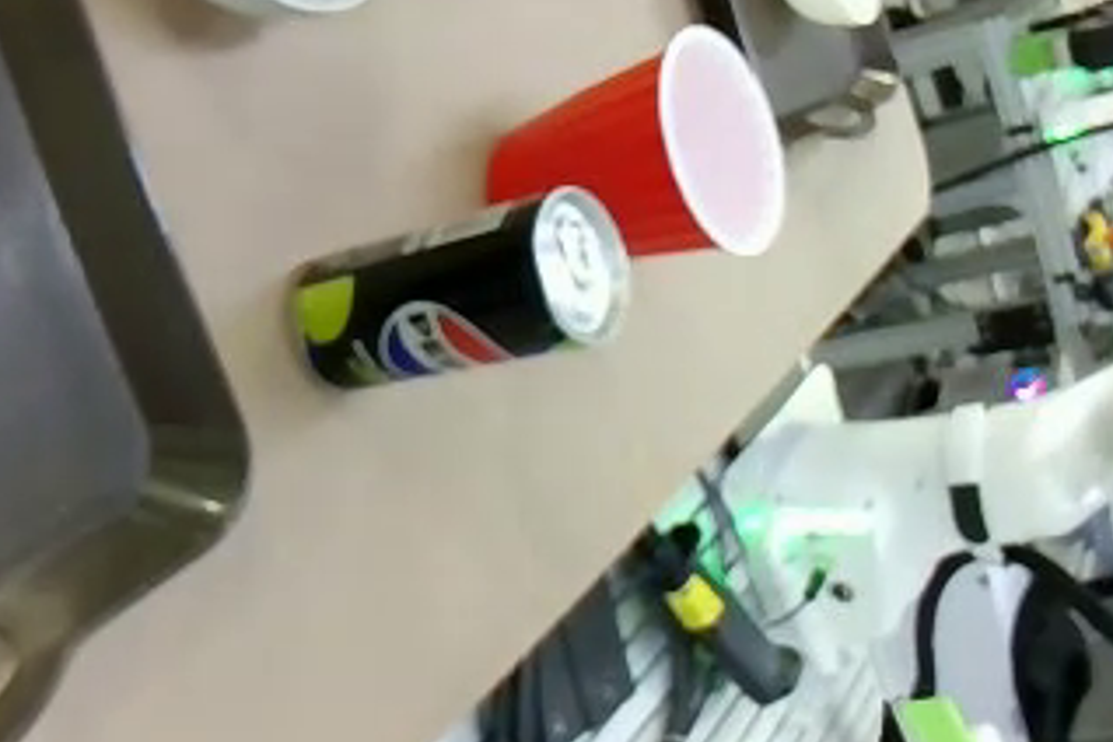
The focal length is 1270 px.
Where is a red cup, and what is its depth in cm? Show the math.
Pixel: (670, 141)
Edge pixels: (594, 90), (688, 250)
Apparent size = √((688 − 594)² + (250 − 90)²) = 186 px
Actual size ≈ 8.2 cm
Distance from the camera = focal length × actual size / apparent size = 1270 × 8.2 / 186 = 56.0 cm
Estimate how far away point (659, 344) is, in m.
0.73
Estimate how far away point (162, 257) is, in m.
0.40
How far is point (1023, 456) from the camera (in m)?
1.08
